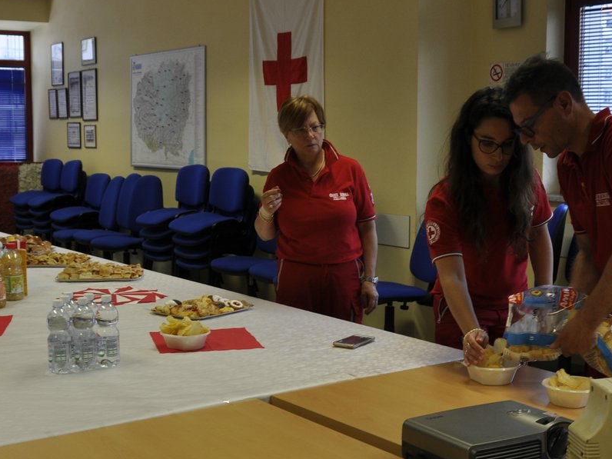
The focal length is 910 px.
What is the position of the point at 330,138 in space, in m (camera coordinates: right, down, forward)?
(0.17, -0.62, 6.34)

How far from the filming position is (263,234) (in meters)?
3.65

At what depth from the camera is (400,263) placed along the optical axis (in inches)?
228

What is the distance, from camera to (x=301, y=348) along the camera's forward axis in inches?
114

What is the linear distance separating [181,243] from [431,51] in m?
2.52

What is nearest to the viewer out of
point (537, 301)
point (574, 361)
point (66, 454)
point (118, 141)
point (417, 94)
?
point (66, 454)

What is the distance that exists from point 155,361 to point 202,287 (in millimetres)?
1406

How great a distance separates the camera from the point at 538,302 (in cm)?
242

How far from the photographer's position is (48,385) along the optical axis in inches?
96.7

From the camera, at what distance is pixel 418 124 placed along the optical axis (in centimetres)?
548

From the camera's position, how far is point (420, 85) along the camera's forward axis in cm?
543

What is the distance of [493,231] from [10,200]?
8.27 m

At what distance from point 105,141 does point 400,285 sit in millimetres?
5016

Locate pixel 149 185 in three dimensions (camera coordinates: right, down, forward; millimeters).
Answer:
(-1371, -379, 8135)

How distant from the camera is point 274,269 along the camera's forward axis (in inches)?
234

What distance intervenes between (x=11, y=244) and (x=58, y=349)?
170cm

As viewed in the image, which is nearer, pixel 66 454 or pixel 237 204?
pixel 66 454

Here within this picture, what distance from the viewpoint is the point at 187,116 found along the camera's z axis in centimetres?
796

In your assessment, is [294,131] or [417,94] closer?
[294,131]

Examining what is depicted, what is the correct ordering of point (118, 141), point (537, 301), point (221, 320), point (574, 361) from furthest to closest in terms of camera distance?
point (118, 141) → point (574, 361) → point (221, 320) → point (537, 301)

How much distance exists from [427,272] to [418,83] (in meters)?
1.12

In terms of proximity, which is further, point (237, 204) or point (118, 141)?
point (118, 141)

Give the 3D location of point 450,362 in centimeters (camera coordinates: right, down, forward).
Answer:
(44, 40, 271)
